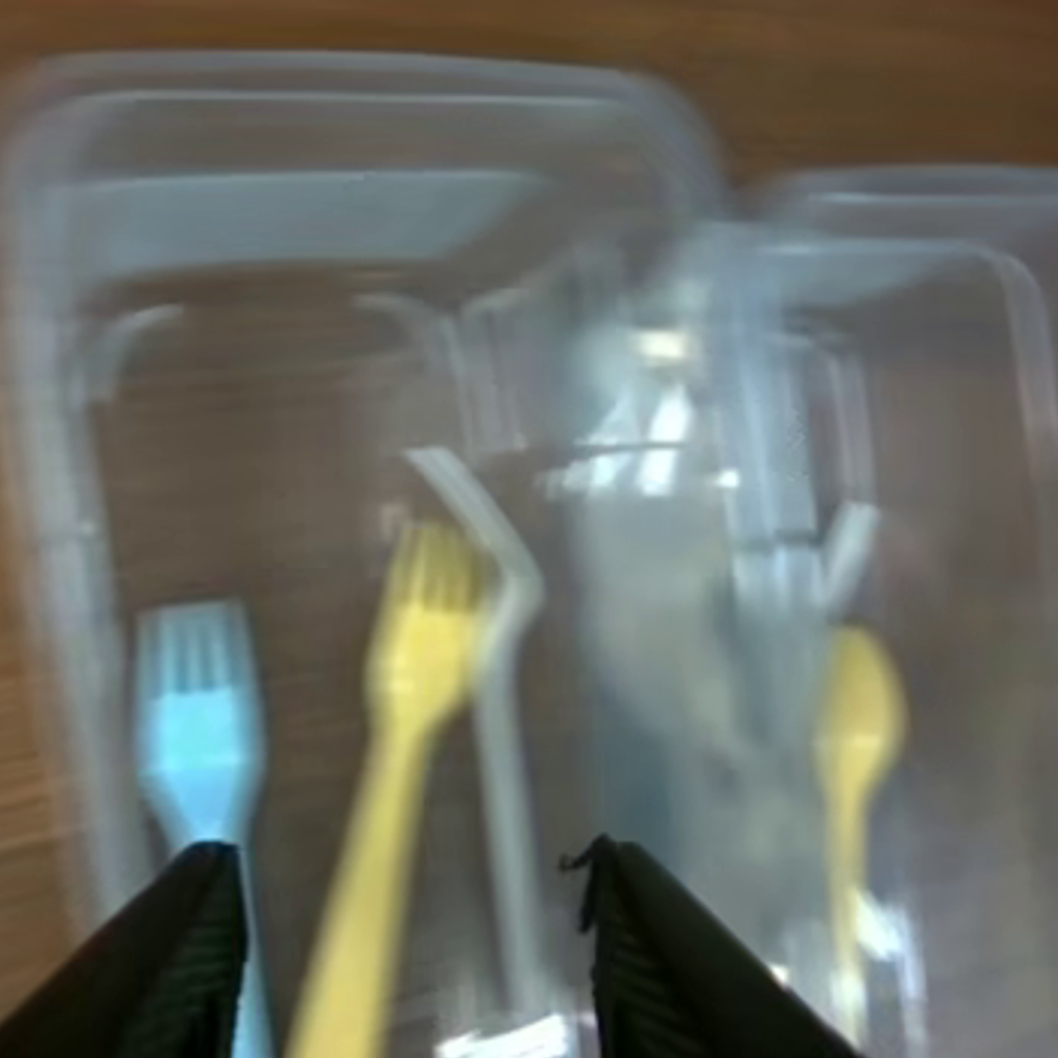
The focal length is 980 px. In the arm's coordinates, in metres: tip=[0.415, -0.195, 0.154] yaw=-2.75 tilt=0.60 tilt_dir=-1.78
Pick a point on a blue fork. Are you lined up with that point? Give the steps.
Blue fork: pixel (199, 716)
Going straight down, the gripper lands at: (193, 692)
Offset right in the image ≈ 0.002 m
Offset up in the image ≈ -0.006 m
Image right, in the arm's axes = (cos(yaw), sin(yaw)) = (cos(-2.75), sin(-2.75)) = (-0.924, -0.382)
Image up, in the arm's axes = (-sin(yaw), cos(yaw)) = (0.382, -0.924)
Move = offset right · image right + offset up · image up = 0.002 · (-0.924, -0.382) + (-0.006) · (0.382, -0.924) = (-0.004, 0.005) m
New position = tip + move = (0.415, -0.195) + (-0.004, 0.005) = (0.411, -0.190) m
Length of the move = √((-0.004)² + 0.005²) = 0.006 m
Lined up (within 0.02 m)? 0.006 < 0.02, so yes
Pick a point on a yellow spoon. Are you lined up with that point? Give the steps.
Yellow spoon: pixel (861, 725)
Going straight down, the gripper lands at: (193, 692)
Offset right in the image ≈ 0.204 m
Offset up in the image ≈ -0.017 m
Image right, in the arm's axes = (cos(yaw), sin(yaw)) = (cos(-2.75), sin(-2.75)) = (-0.924, -0.382)
Image up, in the arm's axes = (-sin(yaw), cos(yaw)) = (0.382, -0.924)
Move = offset right · image right + offset up · image up = 0.204 · (-0.924, -0.382) + (-0.017) · (0.382, -0.924) = (-0.195, -0.062) m
New position = tip + move = (0.415, -0.195) + (-0.195, -0.062) = (0.220, -0.257) m
Length of the move = √((-0.195)² + (-0.062)²) = 0.205 m
Lined up (within 0.02 m)? 0.205 ≥ 0.02, so no
